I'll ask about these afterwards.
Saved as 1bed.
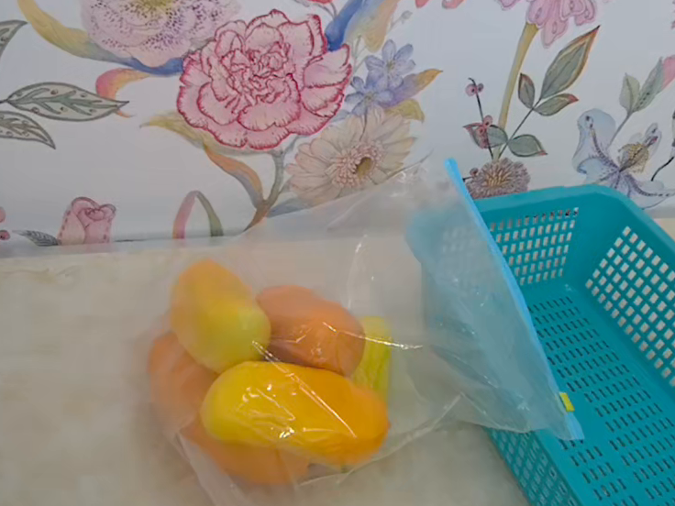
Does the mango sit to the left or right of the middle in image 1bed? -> Left.
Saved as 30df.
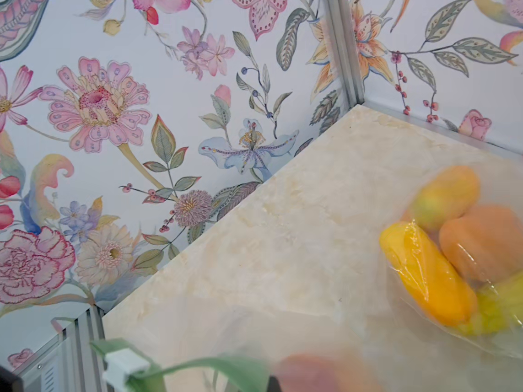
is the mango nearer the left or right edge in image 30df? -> Right.
